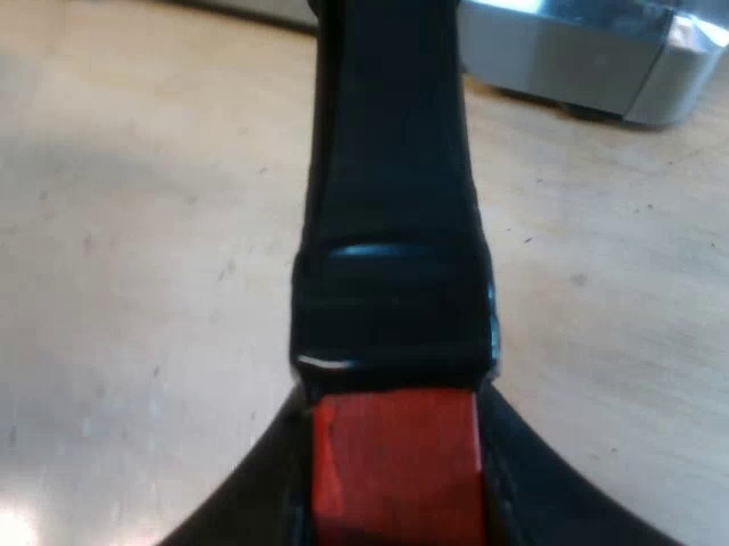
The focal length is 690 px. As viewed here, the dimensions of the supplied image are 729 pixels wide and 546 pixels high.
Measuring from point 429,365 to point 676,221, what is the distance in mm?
218

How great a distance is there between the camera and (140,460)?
24.9 centimetres

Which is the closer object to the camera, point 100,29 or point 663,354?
point 663,354

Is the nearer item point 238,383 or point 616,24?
point 616,24

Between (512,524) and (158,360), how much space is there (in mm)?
209

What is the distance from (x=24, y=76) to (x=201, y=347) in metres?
0.14

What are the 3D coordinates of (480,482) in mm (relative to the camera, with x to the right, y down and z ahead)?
(13, 24, 86)

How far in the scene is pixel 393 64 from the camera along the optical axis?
0.11m

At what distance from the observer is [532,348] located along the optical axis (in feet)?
0.85

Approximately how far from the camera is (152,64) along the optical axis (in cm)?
28.7

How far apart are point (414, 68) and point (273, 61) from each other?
192 mm

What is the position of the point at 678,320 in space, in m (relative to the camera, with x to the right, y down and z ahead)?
(0.114, 0.013, 0.264)

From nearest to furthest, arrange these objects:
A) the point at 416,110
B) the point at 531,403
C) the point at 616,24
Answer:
the point at 416,110 < the point at 616,24 < the point at 531,403

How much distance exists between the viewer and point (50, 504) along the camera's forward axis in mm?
245

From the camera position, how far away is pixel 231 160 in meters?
0.28

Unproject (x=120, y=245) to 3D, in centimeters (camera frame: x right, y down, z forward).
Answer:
(-9.8, -1.5, 26.8)

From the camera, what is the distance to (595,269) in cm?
26.8

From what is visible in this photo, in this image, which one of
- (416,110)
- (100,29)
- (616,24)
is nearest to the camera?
(416,110)

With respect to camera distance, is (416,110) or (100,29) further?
(100,29)

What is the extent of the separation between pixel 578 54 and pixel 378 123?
0.16 meters

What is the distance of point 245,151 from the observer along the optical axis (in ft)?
0.91

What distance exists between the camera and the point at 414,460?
0.282 feet

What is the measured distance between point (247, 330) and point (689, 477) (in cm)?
16.8
